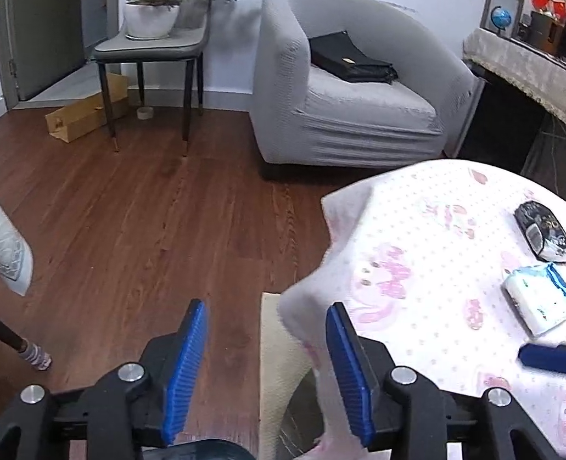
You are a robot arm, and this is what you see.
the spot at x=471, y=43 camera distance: 129 cm
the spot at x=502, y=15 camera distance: 112 cm
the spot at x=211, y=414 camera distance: 59 cm
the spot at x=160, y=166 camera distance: 117 cm
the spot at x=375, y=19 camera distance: 117 cm
